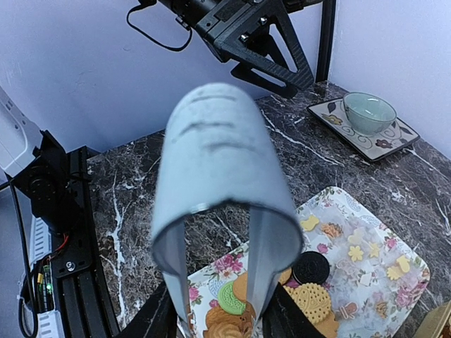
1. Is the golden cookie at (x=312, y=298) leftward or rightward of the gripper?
right
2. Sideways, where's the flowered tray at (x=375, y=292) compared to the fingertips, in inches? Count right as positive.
+7.6
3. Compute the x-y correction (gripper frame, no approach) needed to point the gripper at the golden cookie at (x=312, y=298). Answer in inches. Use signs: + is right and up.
[+3.9, -5.2]
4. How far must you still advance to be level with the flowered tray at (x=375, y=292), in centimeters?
8.0
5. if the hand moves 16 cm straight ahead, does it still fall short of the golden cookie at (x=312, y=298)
No.
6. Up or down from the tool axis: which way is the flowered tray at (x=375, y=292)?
down
